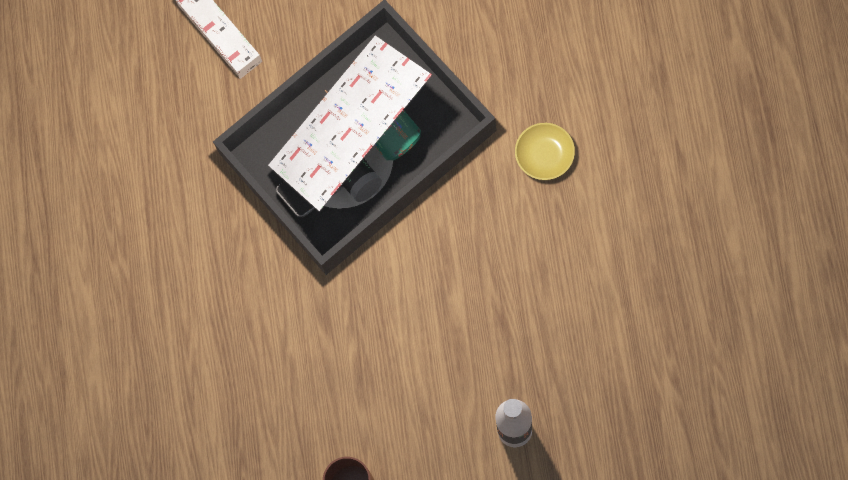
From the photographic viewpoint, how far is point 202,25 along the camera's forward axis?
349.8cm

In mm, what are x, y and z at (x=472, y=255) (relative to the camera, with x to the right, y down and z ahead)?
(85, 27, 3401)

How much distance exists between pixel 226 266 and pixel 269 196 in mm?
156

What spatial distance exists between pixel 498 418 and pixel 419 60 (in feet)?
2.325

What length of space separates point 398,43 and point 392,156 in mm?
254

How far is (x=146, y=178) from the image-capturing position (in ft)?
11.394

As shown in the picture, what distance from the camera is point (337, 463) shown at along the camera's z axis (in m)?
3.252

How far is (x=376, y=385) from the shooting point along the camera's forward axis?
3353mm

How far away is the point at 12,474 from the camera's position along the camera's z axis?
3354 millimetres

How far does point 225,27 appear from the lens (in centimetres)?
349.5

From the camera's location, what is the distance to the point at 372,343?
3372mm

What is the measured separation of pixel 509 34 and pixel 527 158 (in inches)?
9.39

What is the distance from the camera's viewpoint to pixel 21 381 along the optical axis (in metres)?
3.394

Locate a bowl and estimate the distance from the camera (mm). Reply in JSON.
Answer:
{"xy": [544, 151], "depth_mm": 3436}

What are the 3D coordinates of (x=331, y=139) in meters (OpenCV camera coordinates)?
(-0.160, -0.173, 3.330)
